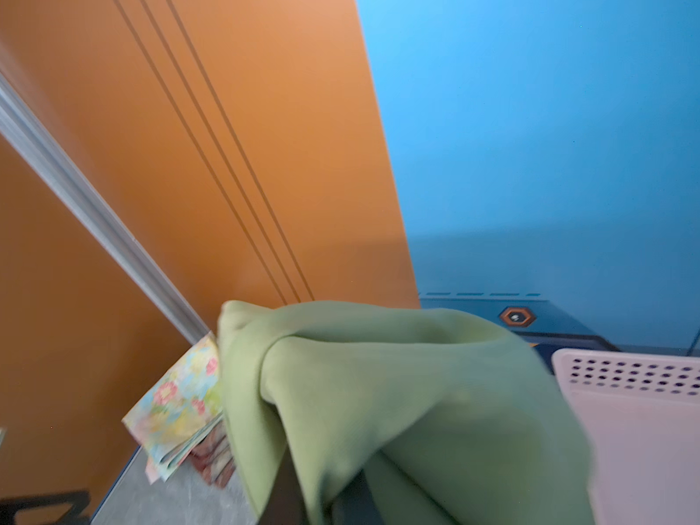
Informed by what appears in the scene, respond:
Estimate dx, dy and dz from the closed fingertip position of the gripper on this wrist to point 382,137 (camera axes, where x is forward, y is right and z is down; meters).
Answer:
(0.251, 0.047, -0.185)

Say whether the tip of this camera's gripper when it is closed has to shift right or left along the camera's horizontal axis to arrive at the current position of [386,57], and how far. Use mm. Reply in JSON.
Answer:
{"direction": "right", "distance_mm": 46}

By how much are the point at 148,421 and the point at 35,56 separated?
23.90 inches

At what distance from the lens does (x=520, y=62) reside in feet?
0.90

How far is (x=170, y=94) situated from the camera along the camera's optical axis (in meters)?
0.37

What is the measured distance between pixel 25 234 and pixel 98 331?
0.725ft

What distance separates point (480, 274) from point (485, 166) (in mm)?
152

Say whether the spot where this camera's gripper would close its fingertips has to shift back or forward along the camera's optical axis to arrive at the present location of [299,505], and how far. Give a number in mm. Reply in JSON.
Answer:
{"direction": "back", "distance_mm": 35}

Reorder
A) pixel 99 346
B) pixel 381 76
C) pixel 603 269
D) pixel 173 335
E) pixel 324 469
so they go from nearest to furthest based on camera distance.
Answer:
1. pixel 324 469
2. pixel 381 76
3. pixel 603 269
4. pixel 99 346
5. pixel 173 335

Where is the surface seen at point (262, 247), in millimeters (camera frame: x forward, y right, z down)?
(525, -161, -26)

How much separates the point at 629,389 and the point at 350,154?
1.570 ft

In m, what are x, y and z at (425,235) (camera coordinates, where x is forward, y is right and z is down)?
(0.419, 0.101, -0.036)

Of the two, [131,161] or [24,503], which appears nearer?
[24,503]

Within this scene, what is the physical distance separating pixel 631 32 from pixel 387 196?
240 millimetres

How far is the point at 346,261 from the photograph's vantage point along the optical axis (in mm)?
490

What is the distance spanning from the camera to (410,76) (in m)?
0.30

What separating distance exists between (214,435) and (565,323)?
0.59 metres

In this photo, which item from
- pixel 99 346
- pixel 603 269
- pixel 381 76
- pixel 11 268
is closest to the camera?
pixel 381 76

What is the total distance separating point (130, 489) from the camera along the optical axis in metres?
0.54

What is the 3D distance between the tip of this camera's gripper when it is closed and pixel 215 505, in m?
0.56

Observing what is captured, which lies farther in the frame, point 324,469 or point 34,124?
point 34,124

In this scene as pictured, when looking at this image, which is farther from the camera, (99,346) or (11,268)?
(99,346)

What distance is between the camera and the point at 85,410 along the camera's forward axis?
55.6cm

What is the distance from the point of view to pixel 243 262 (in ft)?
1.86

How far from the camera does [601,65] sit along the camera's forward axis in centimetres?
26.6

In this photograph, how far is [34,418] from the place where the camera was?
0.49 metres

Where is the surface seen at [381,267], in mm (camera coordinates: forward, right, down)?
(478, 48, 7)
